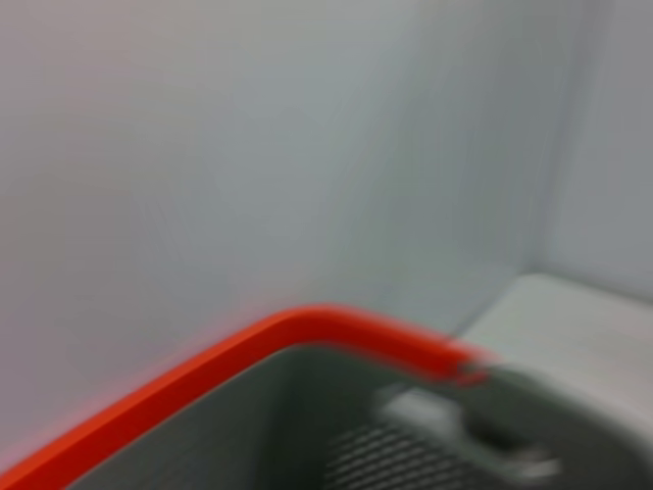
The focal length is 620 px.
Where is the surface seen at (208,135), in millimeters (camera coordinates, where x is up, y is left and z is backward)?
(63, 61, -344)

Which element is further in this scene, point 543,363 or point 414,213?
point 543,363

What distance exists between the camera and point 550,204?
0.797 meters

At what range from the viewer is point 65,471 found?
316 mm

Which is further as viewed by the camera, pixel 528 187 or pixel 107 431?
pixel 528 187

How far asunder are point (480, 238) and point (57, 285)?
0.542 metres

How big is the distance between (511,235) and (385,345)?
1.539 ft

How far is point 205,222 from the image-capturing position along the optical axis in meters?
0.364

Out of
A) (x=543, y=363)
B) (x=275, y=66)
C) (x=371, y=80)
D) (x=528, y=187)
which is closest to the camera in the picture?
(x=275, y=66)

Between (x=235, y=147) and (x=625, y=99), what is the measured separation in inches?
21.12

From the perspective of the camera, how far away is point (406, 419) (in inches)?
15.53

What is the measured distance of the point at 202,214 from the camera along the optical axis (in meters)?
0.359

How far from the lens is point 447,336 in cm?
72.4

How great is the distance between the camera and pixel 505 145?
0.709 metres

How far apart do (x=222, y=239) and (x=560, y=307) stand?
55.0cm

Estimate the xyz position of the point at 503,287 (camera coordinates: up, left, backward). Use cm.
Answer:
(-5.1, -24.4, -82.8)

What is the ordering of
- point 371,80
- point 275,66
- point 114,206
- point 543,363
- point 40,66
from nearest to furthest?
point 40,66, point 114,206, point 275,66, point 371,80, point 543,363

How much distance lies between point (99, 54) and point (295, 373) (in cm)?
23.7

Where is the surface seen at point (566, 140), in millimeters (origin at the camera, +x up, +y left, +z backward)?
(132, -299, -758)

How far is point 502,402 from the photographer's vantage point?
1.145ft

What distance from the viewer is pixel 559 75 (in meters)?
0.736

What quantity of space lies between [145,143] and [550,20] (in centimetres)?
55.1

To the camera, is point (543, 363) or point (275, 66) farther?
point (543, 363)
